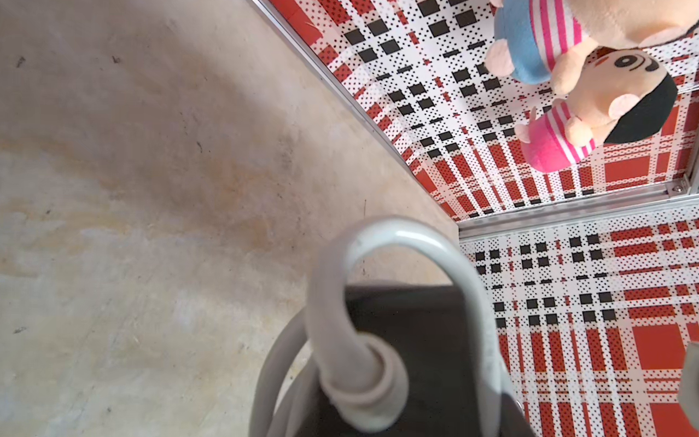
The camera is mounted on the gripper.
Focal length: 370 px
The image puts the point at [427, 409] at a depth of 72 mm.
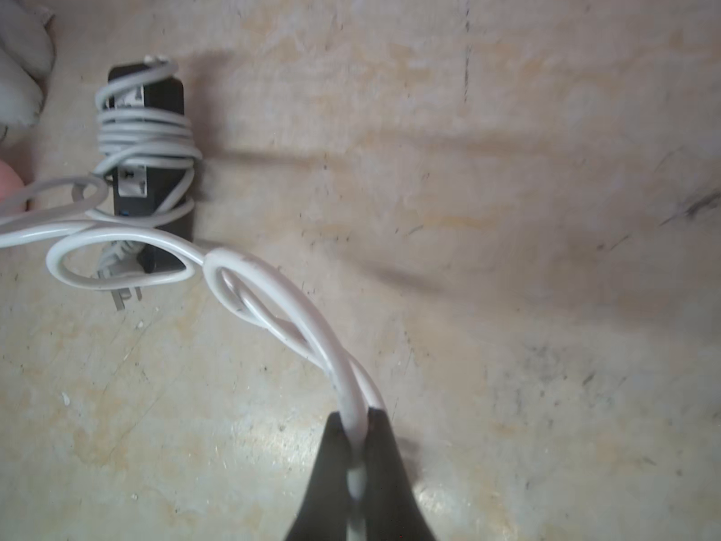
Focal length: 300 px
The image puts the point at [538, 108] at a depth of 214 mm.
